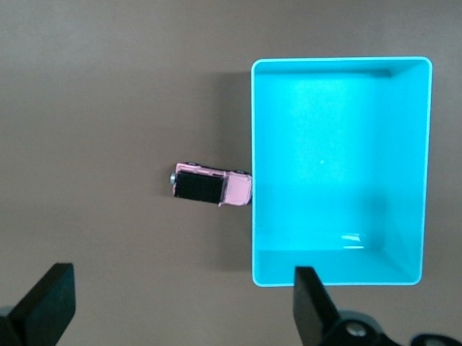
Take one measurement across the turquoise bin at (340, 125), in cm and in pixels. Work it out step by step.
True span ≈ 25.2 cm
Opposite edges: (253, 171), (427, 171)
Span in the image = 427 − 253 = 174 px
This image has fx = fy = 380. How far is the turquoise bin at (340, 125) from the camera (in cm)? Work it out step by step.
Distance = focal length × true span / span in the image = 380 × 25.2 / 174 = 55.0 cm
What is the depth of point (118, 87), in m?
0.612
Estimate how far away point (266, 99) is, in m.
0.608
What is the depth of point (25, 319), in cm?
11.3
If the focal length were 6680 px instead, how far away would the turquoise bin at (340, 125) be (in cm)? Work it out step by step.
Distance = focal length × true span / span in the image = 6680 × 25.2 / 174 = 967.4 cm
